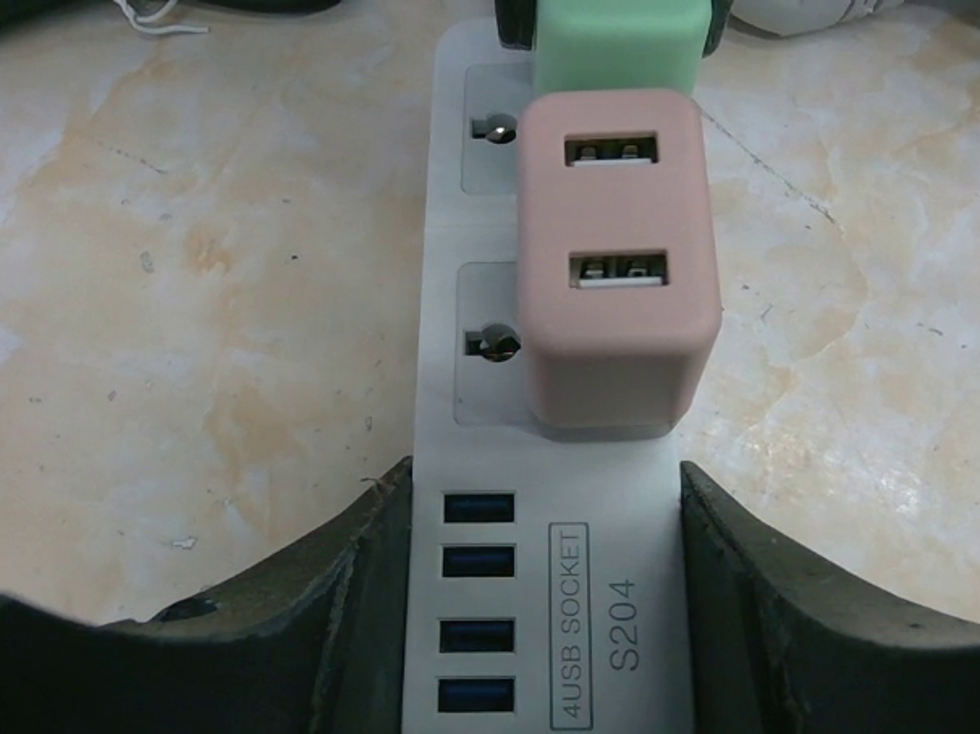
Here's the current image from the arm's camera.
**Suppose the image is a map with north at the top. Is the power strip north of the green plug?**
no

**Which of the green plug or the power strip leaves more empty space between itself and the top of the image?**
the power strip

